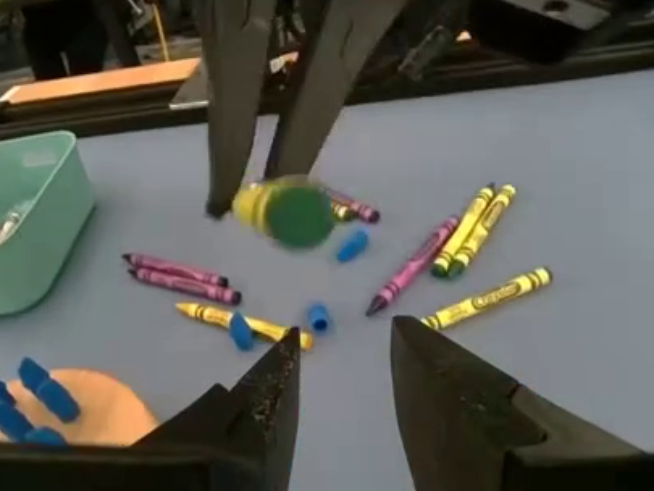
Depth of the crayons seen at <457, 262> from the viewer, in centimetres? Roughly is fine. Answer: 31
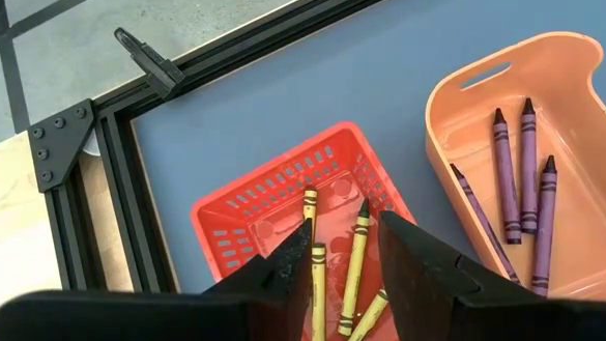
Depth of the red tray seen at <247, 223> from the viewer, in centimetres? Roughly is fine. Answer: 25
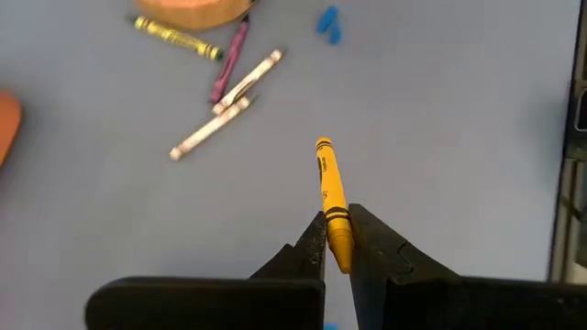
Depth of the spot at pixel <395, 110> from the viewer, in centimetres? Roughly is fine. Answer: 27
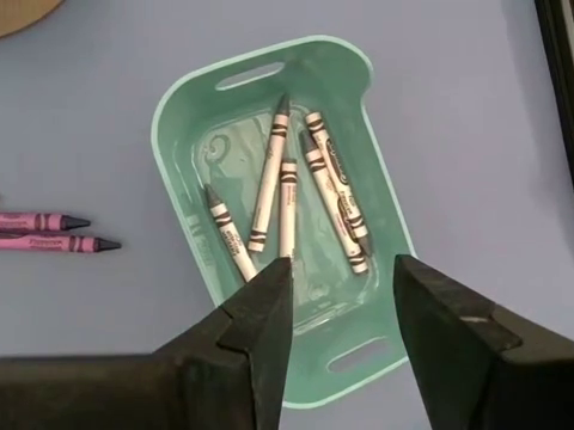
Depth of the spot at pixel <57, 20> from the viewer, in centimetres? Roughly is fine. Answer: 21
